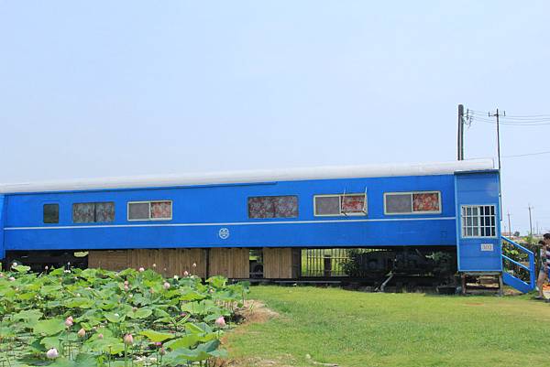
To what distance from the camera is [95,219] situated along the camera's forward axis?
16.7 metres

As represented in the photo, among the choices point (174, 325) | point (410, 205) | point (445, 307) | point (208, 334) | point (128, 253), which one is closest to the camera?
point (208, 334)

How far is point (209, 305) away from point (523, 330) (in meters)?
3.69

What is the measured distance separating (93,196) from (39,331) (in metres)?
11.7

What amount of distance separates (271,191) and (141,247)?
12.8 feet

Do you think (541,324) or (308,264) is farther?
(308,264)

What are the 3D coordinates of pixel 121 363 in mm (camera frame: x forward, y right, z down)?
(4965, -1238, 1456)

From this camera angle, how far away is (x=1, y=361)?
5.66m

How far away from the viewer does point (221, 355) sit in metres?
4.39

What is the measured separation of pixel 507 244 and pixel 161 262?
9008mm

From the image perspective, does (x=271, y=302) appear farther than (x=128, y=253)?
No

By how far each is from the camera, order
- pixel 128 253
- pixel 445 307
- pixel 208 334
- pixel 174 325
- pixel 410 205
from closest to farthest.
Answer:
pixel 208 334 < pixel 174 325 < pixel 445 307 < pixel 410 205 < pixel 128 253

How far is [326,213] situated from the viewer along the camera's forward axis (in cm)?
1463

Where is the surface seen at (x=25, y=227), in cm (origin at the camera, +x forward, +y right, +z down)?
(1748, -709, 125)

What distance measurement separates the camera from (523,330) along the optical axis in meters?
7.22

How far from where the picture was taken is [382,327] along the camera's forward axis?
7457mm

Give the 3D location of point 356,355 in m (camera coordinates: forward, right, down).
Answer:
(6.00, 0.79, 1.68)

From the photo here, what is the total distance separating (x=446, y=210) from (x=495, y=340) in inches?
292

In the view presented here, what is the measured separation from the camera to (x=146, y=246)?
53.1 ft

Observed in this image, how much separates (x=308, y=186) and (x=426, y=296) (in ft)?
13.8

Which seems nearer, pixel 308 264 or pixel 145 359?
pixel 145 359

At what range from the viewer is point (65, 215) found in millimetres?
17047

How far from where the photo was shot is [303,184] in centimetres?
1485
